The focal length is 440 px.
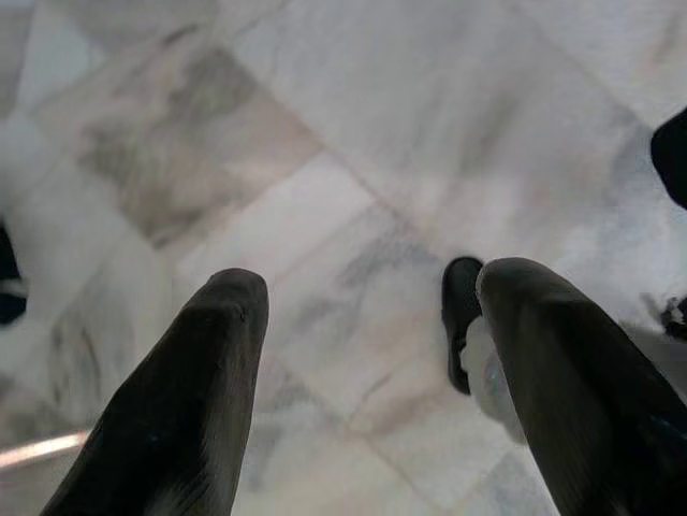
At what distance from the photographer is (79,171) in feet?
2.475

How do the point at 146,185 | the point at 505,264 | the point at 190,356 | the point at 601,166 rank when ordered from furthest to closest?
the point at 146,185, the point at 601,166, the point at 505,264, the point at 190,356

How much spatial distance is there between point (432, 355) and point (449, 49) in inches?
17.56

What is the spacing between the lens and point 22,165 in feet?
2.606

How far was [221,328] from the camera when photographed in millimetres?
70

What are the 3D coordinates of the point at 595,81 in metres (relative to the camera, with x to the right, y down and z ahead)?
(0.348, -0.247, 0.613)

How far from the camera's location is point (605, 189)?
612mm

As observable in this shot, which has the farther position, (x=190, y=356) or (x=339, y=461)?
(x=339, y=461)

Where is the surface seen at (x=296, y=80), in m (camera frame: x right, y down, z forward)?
(-0.079, -0.271, 0.671)

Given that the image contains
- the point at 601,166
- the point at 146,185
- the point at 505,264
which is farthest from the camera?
the point at 146,185

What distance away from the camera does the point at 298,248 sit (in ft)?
2.196

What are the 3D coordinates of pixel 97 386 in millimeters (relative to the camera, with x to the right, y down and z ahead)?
(-426, 220, 739)

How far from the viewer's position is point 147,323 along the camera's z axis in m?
0.716

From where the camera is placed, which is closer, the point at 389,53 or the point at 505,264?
the point at 505,264

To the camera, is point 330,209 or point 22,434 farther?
point 22,434

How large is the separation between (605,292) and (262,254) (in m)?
0.503

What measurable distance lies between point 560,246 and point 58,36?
3.019 ft

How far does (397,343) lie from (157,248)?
1.360ft

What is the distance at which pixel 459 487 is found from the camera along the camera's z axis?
63.6 centimetres

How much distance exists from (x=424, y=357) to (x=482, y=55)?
0.446 metres

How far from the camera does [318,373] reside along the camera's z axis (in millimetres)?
664

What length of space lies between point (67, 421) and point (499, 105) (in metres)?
0.876

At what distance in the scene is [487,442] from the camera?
629 mm
